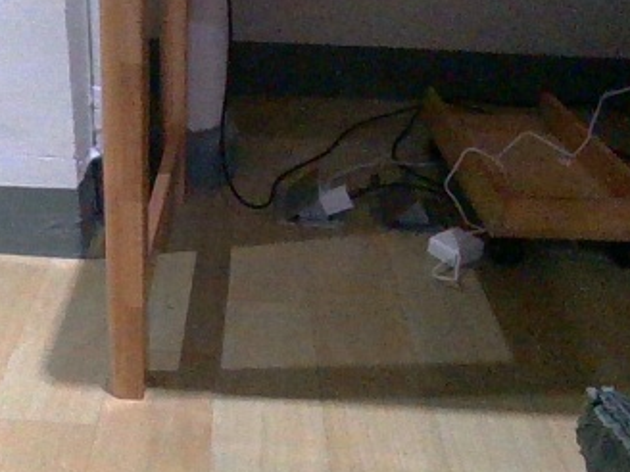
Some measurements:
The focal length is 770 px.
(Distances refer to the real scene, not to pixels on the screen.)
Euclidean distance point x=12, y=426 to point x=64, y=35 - 0.551 m
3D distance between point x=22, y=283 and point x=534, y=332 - 0.662 m
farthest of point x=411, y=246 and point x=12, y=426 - point x=411, y=246
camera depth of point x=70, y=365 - 0.850 m
